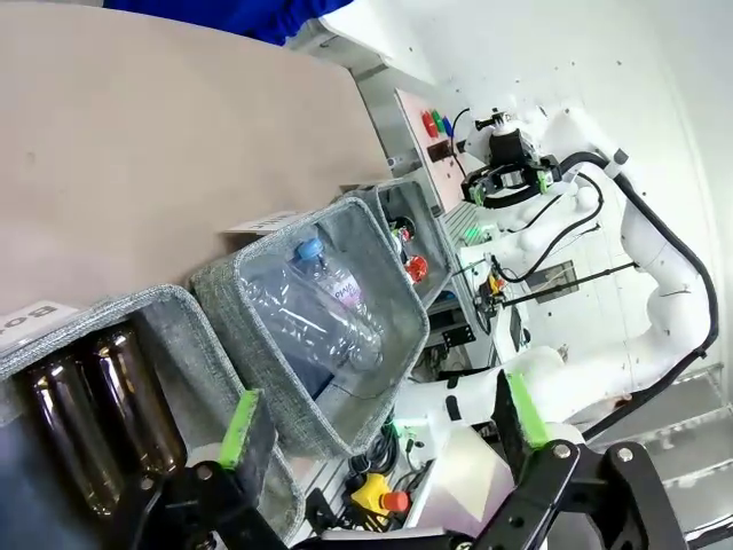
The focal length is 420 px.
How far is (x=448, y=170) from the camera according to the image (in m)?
2.030

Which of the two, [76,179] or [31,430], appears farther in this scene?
[76,179]

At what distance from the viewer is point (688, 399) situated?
2.897m

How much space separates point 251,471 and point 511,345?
2312 millimetres

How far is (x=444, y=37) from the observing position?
293.1 cm

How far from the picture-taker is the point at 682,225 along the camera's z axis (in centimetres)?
267.1

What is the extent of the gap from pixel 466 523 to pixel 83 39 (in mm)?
1154

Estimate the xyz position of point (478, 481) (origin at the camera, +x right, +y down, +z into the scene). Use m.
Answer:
(0.303, 0.546, 1.016)

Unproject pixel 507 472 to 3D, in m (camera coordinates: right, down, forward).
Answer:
(0.435, 0.589, 1.137)

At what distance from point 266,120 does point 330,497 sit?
638 millimetres

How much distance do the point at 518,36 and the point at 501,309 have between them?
2185 mm

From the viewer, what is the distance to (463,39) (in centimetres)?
288.3

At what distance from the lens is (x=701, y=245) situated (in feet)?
8.656

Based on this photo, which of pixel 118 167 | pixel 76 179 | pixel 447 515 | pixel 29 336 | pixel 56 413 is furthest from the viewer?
pixel 447 515

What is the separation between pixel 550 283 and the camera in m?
2.622

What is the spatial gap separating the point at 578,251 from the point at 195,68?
3.051m

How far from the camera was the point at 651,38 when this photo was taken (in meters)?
2.264

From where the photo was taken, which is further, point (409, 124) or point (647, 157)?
point (647, 157)

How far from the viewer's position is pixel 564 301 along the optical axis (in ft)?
10.788

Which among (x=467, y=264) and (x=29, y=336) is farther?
(x=467, y=264)

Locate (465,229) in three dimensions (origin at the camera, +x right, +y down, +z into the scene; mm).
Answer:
(556, -294, 2285)

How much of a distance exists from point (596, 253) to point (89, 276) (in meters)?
3.243

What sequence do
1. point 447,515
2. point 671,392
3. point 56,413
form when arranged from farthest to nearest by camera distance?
point 671,392 → point 447,515 → point 56,413
